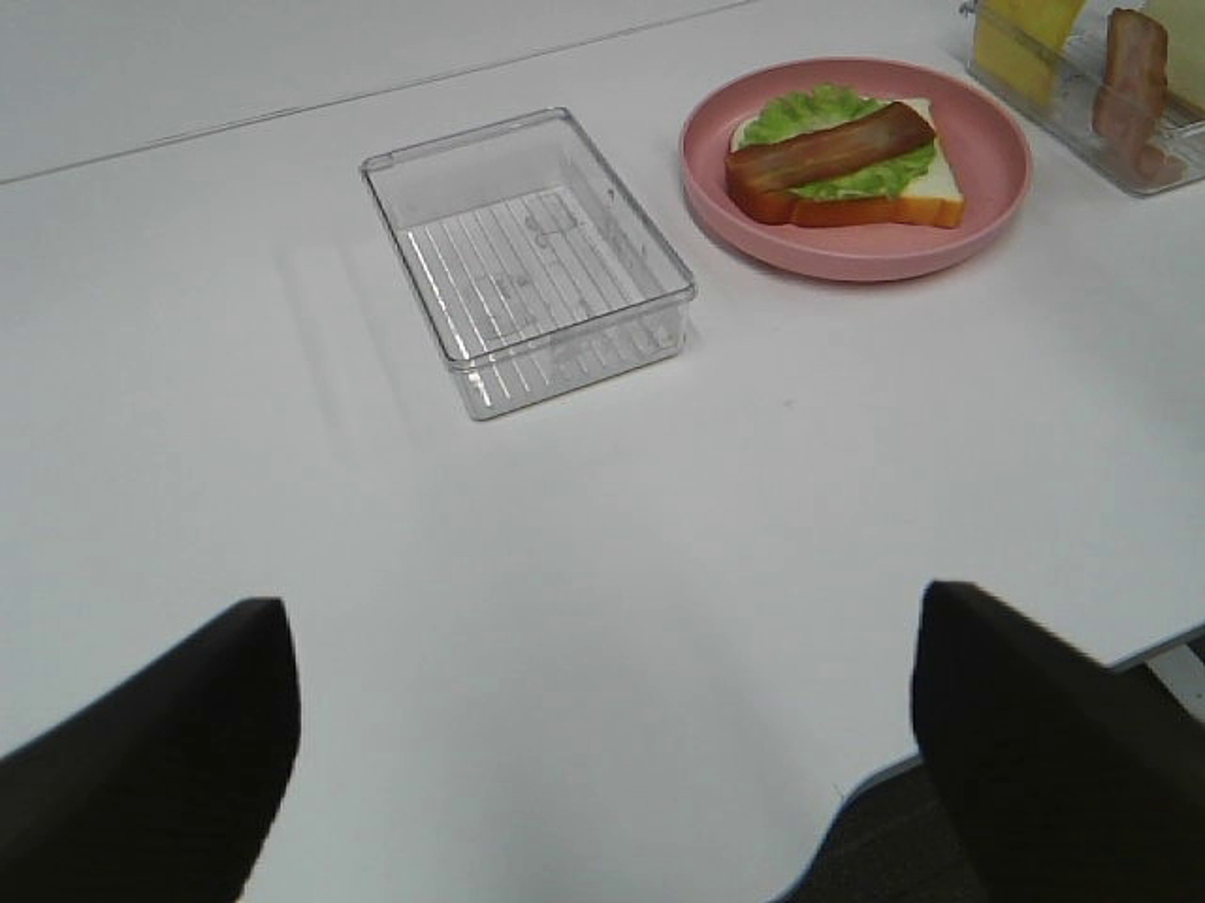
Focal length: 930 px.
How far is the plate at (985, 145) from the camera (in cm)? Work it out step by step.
Actual size ≈ 20.4 cm
Edges: (682, 170), (1030, 170)
Apparent size = 1030 − 682 = 348 px
Distance = focal length × actual size / apparent size = 930 × 20.4 / 348 = 54.5 cm
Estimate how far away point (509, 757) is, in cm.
36.1
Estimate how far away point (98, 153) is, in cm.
65.4
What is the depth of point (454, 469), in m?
0.457
